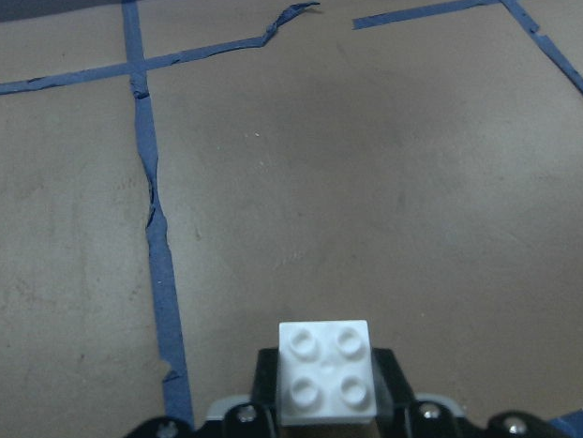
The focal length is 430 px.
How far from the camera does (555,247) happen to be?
0.192m

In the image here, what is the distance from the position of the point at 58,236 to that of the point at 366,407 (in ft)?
0.511

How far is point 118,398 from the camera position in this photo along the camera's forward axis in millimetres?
166

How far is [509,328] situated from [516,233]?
0.046 meters

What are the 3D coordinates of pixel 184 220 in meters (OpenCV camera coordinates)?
(-0.050, 0.001, 0.204)

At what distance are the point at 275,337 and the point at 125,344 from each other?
61mm

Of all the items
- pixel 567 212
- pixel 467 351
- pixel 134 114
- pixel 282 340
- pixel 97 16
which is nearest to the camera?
pixel 282 340

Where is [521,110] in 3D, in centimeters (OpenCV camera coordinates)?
(12.5, -5.9, 23.4)

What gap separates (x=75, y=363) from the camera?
0.173 meters

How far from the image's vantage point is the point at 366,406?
13.4 centimetres

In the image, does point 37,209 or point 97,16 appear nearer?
point 37,209

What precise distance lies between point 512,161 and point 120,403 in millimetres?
208

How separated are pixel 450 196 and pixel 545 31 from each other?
146 mm

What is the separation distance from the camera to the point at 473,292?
0.598 ft

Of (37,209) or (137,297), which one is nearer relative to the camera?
(137,297)

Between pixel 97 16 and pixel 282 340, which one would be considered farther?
pixel 97 16

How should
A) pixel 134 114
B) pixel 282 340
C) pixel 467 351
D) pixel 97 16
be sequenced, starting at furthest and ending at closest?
1. pixel 97 16
2. pixel 134 114
3. pixel 467 351
4. pixel 282 340

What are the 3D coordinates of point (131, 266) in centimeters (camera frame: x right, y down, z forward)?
(-7.1, 2.1, 19.3)

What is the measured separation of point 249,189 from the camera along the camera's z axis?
212mm

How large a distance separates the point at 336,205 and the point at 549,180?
0.346 feet

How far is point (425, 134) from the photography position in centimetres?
22.7

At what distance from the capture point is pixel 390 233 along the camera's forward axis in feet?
0.649

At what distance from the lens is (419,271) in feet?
0.616
